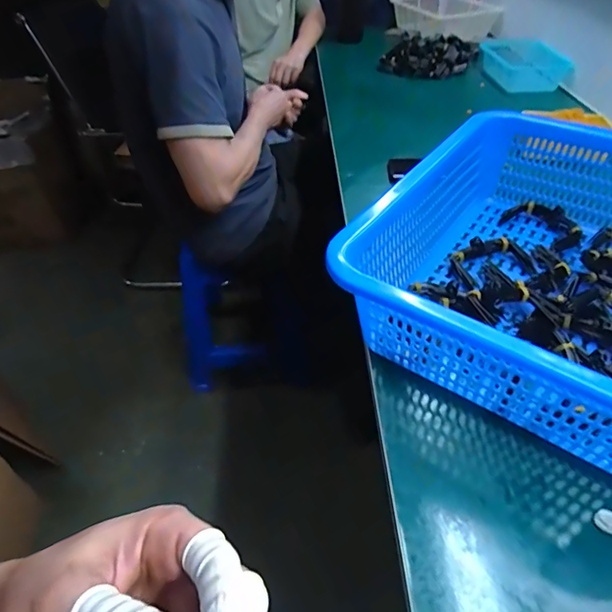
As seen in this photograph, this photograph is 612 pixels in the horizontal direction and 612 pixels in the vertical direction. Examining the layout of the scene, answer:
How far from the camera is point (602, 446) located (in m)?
0.376

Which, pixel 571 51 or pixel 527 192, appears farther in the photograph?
pixel 571 51

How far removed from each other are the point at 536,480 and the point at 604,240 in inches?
15.16

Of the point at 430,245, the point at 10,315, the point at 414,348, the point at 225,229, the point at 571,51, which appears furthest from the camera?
the point at 10,315

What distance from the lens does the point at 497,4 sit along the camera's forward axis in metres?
1.397

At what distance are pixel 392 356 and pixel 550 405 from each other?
152mm

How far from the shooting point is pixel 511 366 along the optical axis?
37.2cm

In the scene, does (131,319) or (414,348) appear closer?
(414,348)

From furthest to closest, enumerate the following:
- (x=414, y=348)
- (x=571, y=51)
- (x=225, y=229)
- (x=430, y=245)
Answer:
(x=571, y=51)
(x=225, y=229)
(x=430, y=245)
(x=414, y=348)

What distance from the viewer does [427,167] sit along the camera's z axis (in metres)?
0.543

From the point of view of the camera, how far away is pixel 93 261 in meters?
1.657

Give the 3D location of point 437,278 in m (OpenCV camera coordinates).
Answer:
(0.171, -0.037, 0.591)

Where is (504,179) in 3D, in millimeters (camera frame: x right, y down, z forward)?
(304, -194, 694)

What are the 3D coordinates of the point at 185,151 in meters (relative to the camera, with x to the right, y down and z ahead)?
(-0.190, -0.242, 0.700)

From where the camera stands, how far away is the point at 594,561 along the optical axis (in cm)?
36.0

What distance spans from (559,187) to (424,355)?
0.400m

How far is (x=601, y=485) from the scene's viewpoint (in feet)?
1.308

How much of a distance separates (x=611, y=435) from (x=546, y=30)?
1.500 metres

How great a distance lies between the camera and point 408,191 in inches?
19.96

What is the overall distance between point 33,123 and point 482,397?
1819mm

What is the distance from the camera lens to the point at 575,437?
39.0cm

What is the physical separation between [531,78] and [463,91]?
0.152 metres

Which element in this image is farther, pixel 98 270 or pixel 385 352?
pixel 98 270
